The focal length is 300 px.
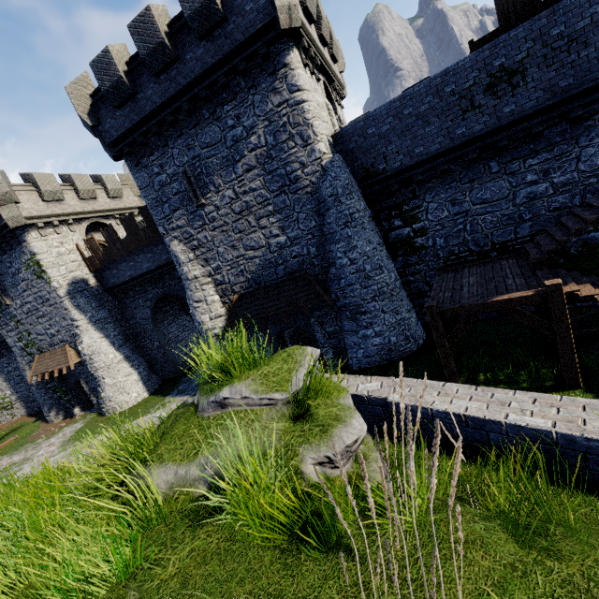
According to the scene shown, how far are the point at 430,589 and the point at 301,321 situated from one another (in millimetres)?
13283

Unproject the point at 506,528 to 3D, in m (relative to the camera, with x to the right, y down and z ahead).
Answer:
(1.52, 1.68, 2.20)

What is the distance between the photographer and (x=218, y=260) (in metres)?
15.5

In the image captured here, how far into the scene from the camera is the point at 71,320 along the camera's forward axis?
824 inches

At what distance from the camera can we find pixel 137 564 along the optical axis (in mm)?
2873

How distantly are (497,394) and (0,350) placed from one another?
38609mm

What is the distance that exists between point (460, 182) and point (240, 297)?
36.8 ft

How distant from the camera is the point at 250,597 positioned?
2.31 m

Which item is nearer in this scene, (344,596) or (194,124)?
(344,596)

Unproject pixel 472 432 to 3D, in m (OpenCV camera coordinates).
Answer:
(1.89, 1.46, 3.28)

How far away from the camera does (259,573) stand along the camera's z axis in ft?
8.04

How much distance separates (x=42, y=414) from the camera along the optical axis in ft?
92.6

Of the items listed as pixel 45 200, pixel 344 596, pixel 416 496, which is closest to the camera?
pixel 344 596

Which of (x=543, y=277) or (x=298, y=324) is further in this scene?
(x=298, y=324)

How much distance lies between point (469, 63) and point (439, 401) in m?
12.2

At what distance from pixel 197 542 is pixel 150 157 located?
1622 centimetres

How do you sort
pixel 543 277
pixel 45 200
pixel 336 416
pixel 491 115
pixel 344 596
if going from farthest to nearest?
pixel 45 200
pixel 491 115
pixel 543 277
pixel 336 416
pixel 344 596

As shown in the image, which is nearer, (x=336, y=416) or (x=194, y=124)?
(x=336, y=416)

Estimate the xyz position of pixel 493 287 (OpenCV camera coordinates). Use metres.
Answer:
(5.93, -0.36, 9.14)

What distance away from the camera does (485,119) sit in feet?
35.0

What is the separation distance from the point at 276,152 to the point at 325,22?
25.3 feet

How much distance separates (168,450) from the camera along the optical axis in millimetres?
3791

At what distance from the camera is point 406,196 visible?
43.4 feet
